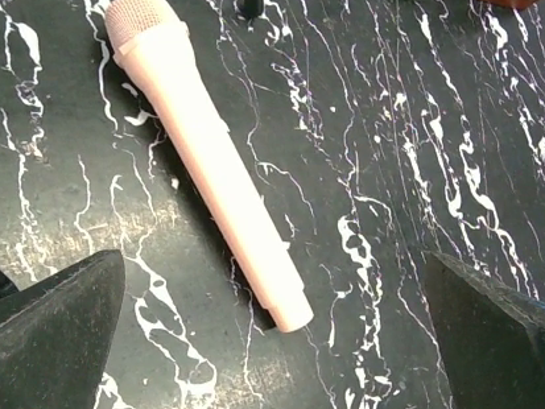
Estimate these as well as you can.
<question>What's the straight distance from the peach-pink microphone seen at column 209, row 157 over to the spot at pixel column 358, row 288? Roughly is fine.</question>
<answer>Somewhere around 158 mm.</answer>
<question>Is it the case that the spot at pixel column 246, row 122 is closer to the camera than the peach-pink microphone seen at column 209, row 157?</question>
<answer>nope</answer>
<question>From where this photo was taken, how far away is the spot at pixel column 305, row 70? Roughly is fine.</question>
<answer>That's 419 mm.</answer>
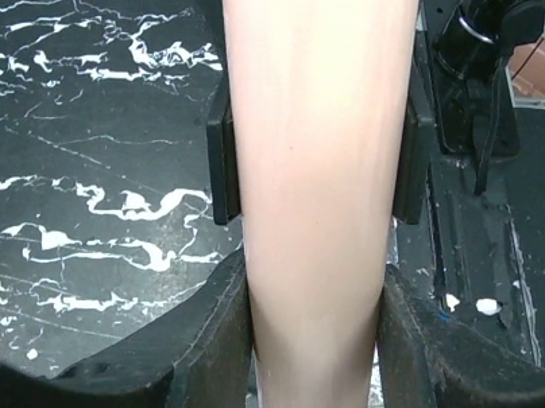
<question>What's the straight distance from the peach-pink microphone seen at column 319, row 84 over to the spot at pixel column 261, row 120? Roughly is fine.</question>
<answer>Somewhere around 15 mm.</answer>
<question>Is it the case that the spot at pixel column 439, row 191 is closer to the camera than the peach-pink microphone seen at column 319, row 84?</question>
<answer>nope</answer>
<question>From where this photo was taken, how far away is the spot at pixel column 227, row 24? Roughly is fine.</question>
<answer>That's 105 mm.</answer>
